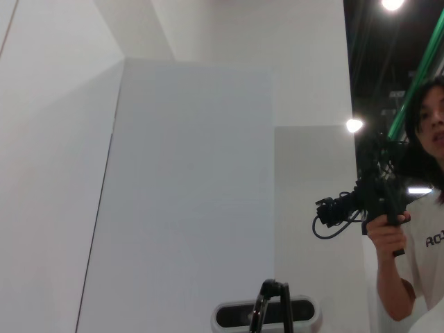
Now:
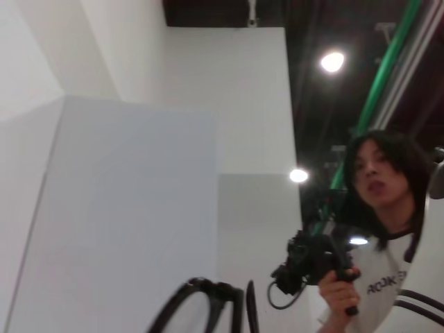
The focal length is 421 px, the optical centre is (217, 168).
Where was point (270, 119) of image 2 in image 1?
[324, 68]
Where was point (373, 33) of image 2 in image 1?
out of view
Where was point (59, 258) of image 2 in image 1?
[131, 213]
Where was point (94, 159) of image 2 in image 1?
[155, 120]
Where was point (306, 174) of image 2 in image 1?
[363, 123]
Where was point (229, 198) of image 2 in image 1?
[282, 151]
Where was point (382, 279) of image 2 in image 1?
[442, 231]
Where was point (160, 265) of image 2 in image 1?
[223, 220]
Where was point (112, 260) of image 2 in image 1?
[178, 215]
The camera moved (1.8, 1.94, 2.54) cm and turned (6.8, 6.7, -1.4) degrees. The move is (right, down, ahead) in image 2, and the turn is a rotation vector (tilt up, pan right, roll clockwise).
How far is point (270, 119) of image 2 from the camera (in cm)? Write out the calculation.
Same point in image 1: (324, 68)
Lens distortion: small
Without the rotation = (324, 68) rotated by (-6.8, -6.7, 1.4) degrees = (273, 123)
Disparity in y = 123 - 119 = 4 px, too small to triangulate
Estimated depth ~ 231.4 cm
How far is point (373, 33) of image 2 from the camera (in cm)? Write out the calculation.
Same point in image 1: out of view, so can't triangulate
Estimated depth ~ 350.4 cm
